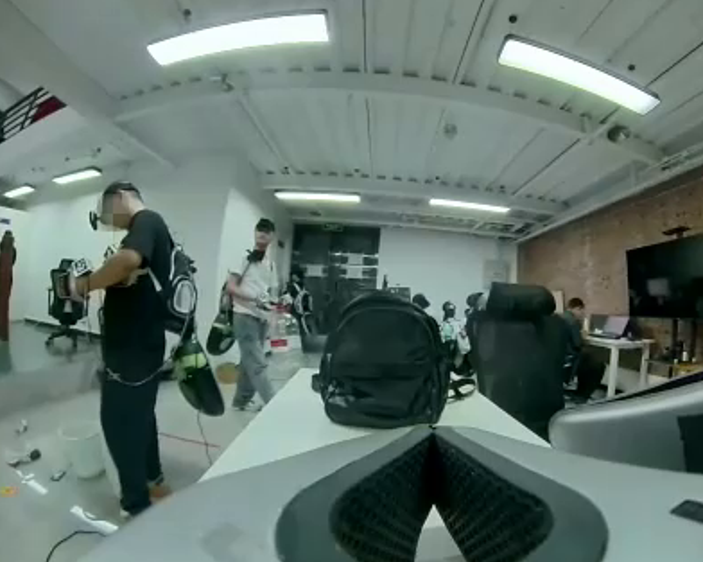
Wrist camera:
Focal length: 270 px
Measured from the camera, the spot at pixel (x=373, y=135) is 288 cm away.
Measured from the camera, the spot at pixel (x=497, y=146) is 258 cm away.
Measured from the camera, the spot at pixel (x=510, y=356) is 100 cm away.
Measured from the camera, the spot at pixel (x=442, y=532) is 24 cm away.
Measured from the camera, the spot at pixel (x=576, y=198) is 317 cm away.
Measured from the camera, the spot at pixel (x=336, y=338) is 60 cm away.
